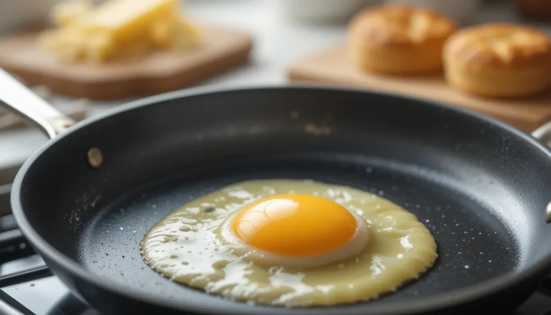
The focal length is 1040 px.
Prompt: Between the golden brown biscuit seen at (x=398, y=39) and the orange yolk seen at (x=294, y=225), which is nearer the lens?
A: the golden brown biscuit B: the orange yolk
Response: B

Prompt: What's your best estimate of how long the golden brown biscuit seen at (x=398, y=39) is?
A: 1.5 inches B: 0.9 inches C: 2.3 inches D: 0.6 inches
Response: C

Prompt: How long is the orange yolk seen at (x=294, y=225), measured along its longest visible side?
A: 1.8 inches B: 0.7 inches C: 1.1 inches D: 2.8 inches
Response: A

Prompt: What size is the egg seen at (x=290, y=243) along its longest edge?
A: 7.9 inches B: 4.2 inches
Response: B

